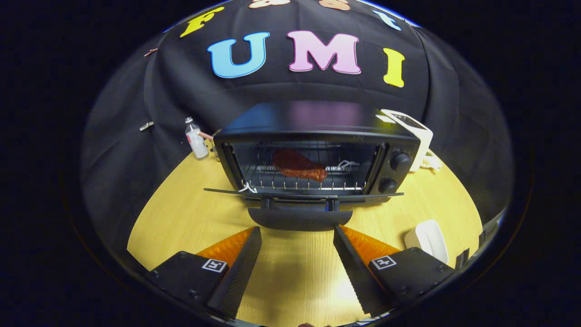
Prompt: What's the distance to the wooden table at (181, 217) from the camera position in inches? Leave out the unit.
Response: 10.3

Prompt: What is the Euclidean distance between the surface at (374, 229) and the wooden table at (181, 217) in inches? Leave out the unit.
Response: 16.6

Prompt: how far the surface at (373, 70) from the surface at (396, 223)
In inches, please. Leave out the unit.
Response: 32.0

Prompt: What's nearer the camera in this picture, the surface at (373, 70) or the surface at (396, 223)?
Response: surface at (396, 223)

